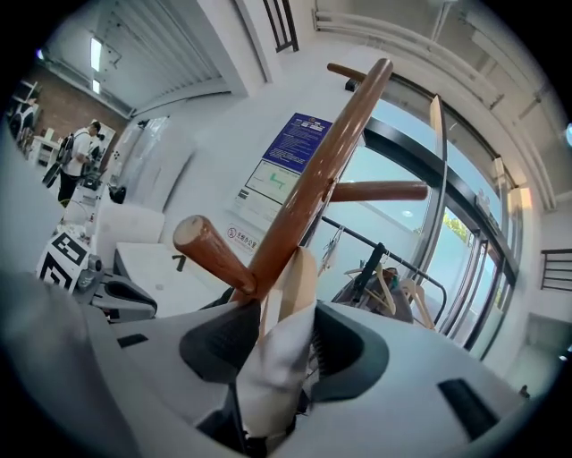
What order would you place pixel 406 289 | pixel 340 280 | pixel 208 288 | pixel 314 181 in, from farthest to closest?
pixel 340 280 → pixel 208 288 → pixel 406 289 → pixel 314 181

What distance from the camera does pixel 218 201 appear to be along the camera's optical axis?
0.850 m

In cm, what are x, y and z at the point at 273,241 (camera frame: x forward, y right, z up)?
(11.1, -0.9, -0.8)

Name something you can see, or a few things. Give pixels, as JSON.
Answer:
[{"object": "short angled peg", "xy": [210, 254]}]

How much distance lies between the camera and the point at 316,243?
0.965 m

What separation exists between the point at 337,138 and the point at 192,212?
107.5 centimetres

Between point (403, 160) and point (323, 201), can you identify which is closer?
point (323, 201)

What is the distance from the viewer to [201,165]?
0.923 metres

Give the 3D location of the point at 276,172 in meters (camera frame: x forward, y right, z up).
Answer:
(0.774, -0.052, 0.359)

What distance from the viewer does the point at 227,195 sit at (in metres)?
0.838

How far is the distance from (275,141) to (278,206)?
45.8 cm

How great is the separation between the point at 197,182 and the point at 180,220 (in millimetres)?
329

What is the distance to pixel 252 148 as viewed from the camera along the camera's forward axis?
838 millimetres

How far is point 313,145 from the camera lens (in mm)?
748

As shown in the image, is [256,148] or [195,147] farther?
[195,147]

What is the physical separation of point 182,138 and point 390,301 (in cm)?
164.7

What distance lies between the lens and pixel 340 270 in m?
0.918

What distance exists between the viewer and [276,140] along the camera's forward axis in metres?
0.800
